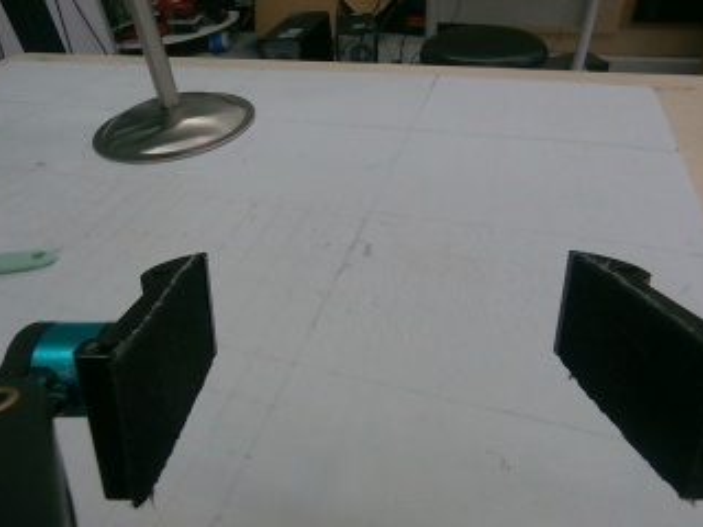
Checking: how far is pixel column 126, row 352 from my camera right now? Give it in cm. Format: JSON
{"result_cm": 6.5}
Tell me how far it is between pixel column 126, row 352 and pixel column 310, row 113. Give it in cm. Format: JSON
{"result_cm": 40.5}
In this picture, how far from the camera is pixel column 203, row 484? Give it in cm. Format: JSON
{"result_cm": 17.9}
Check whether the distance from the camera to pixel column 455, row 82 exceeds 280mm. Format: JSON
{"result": true}
